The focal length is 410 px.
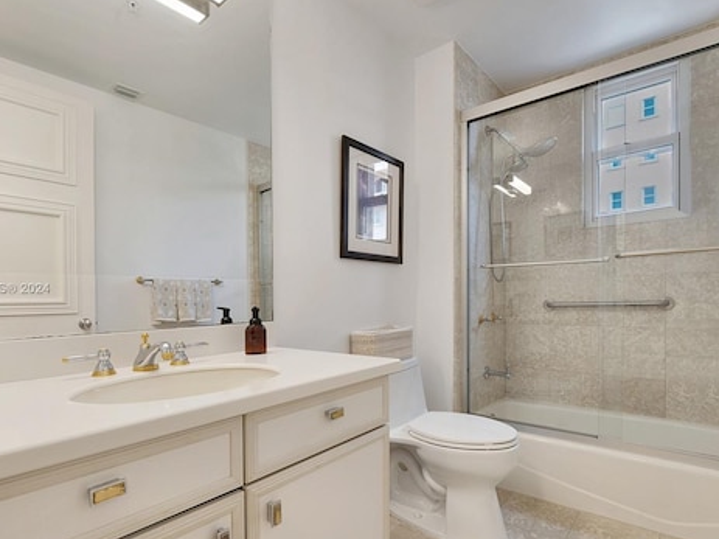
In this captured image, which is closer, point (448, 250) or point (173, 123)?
point (173, 123)

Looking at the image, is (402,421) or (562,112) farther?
(562,112)

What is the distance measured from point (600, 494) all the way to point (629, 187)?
5.35 feet

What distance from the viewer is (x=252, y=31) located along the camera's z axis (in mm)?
1559

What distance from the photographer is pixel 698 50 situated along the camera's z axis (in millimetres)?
1876

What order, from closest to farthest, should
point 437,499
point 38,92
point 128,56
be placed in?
point 38,92
point 128,56
point 437,499

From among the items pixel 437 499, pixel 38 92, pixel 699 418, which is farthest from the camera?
pixel 699 418

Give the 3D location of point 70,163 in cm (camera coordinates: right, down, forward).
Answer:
(-75, -27, 105)

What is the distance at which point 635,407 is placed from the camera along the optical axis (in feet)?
7.33

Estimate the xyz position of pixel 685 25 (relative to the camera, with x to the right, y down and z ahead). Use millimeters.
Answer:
(1693, -1261, 2242)

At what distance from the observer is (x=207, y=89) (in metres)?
1.40

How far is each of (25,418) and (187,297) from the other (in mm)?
677

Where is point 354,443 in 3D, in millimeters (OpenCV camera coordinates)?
(-14, 461, 1053)

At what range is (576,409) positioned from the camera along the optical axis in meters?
2.34

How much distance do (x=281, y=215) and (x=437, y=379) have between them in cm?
132

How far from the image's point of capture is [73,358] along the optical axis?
1.01 metres

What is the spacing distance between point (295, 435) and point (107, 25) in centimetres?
124

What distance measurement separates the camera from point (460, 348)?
231 centimetres

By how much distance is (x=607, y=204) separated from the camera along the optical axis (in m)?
2.38

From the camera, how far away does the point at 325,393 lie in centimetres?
97

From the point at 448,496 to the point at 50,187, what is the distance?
5.66ft

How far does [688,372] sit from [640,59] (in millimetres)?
1610

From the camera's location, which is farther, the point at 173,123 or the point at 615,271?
the point at 615,271
